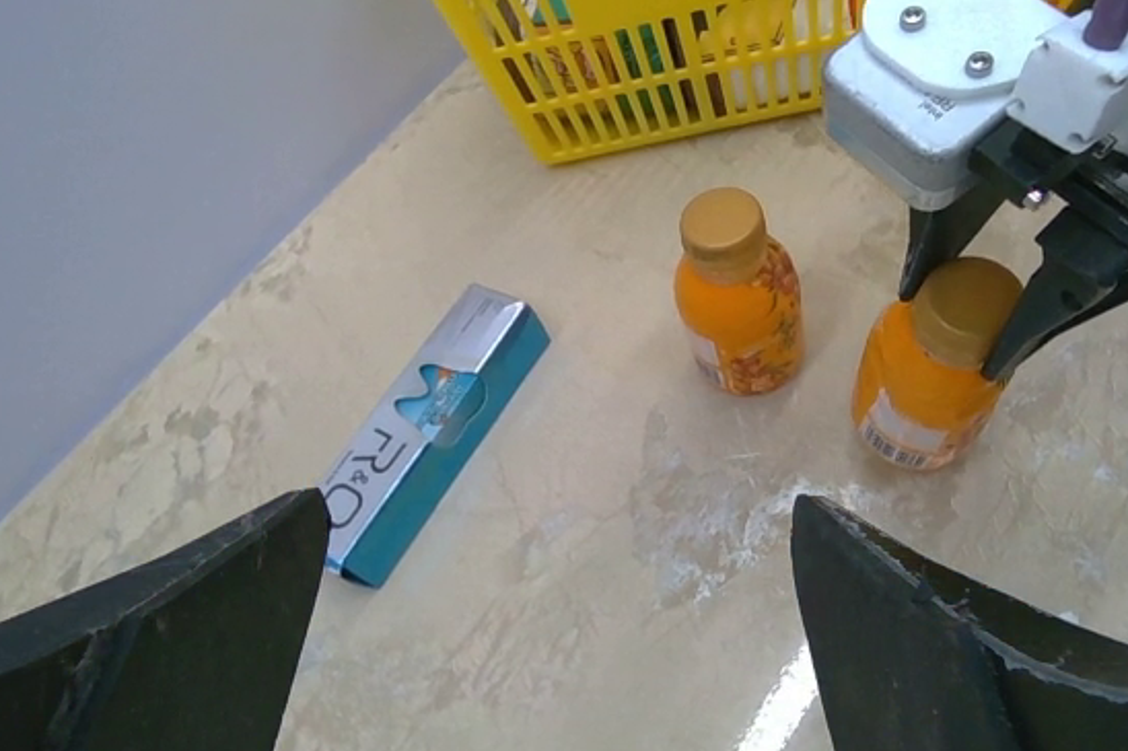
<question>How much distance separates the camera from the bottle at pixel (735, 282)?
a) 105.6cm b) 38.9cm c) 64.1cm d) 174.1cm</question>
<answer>b)</answer>
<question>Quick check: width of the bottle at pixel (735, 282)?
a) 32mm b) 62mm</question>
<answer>b)</answer>
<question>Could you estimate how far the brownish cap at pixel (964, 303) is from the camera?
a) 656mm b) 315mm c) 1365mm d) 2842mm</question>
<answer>b)</answer>
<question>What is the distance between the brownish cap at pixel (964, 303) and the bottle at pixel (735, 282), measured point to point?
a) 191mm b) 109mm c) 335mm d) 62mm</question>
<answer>b)</answer>
